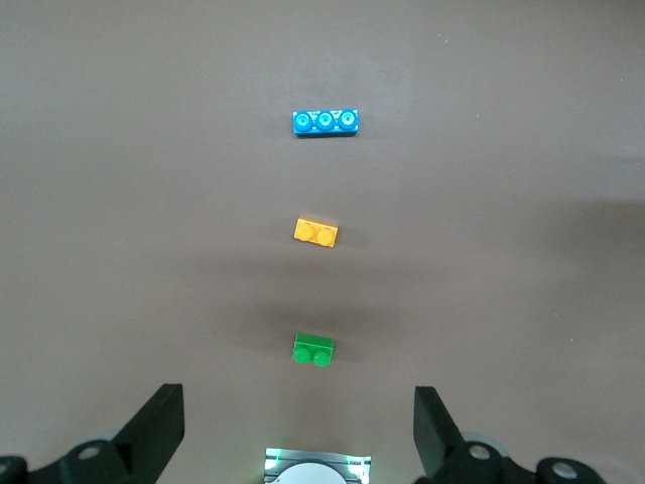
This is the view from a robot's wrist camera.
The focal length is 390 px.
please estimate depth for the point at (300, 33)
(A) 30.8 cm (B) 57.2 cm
(B)
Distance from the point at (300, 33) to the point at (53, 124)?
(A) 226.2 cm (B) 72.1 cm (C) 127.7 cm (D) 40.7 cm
(D)
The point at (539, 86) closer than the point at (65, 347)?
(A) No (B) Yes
(B)
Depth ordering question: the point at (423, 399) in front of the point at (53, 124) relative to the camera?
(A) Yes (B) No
(A)
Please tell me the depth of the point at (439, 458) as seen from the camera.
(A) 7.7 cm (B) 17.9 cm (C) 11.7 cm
(C)
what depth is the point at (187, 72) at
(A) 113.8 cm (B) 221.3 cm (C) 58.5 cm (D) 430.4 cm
(C)
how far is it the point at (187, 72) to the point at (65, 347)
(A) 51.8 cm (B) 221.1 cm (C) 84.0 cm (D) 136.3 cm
(A)
